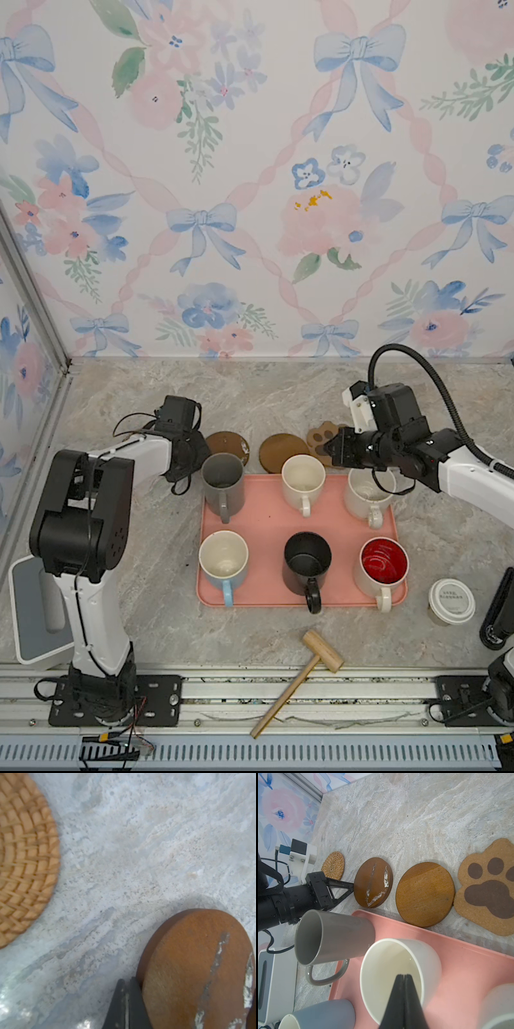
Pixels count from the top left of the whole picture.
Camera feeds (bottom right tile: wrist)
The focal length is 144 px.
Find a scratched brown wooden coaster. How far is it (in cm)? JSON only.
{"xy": [373, 882], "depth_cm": 31.8}
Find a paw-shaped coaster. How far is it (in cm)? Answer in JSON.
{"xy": [506, 888], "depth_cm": 19.3}
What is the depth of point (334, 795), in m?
0.507
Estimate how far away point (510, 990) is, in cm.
14.3
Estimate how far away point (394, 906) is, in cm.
29.2
